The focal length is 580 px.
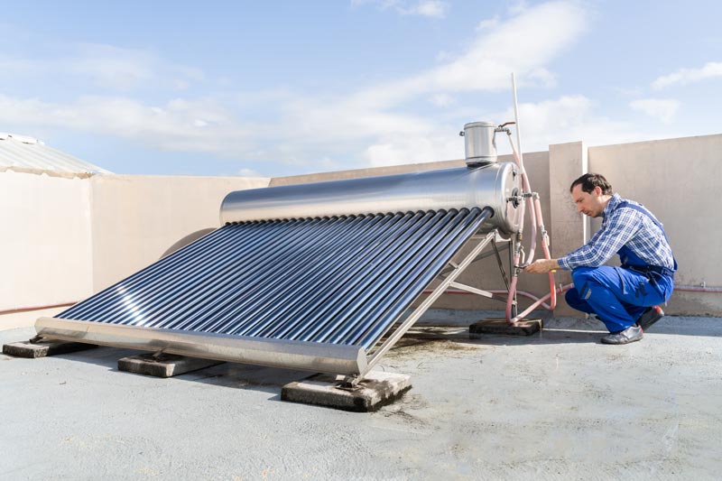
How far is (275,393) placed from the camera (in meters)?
3.34

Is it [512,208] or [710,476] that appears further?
[512,208]

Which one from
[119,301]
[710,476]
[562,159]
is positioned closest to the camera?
[710,476]

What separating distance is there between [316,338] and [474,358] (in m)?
1.57

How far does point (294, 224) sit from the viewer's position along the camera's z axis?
5492 mm

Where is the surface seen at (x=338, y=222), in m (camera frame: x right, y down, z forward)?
(-0.20, -0.16, 5.15)

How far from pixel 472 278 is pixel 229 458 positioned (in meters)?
4.67

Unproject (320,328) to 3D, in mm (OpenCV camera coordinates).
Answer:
(-219, 482, 3166)

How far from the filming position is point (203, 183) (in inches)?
302

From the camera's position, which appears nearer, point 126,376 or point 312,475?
point 312,475

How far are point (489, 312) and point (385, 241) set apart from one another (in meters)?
2.78

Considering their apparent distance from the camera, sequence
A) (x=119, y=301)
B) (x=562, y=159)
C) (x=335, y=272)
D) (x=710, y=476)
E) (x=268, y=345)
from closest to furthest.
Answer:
(x=710, y=476) → (x=268, y=345) → (x=335, y=272) → (x=119, y=301) → (x=562, y=159)

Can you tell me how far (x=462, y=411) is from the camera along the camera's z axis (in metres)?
2.91

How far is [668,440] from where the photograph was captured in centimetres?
244

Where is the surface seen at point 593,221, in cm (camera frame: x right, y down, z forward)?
(250, -20, 625)

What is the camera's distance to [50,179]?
6777mm

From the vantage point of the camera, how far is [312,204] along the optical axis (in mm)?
5457

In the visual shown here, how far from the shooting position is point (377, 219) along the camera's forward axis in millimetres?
4887

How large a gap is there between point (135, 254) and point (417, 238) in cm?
470

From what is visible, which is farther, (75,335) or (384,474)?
(75,335)

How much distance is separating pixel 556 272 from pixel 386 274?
3033 millimetres

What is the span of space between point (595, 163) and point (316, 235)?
3.20 metres

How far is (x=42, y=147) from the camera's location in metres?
11.3
